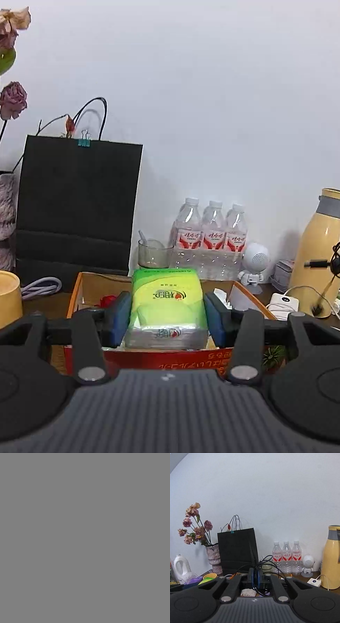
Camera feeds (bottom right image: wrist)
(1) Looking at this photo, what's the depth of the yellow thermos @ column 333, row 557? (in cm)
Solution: About 32.8 cm
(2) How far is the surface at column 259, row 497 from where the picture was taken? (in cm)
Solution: About 61.8 cm
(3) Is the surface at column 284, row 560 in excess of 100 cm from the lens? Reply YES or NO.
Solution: NO
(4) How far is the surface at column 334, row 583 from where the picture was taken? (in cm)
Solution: About 31.9 cm
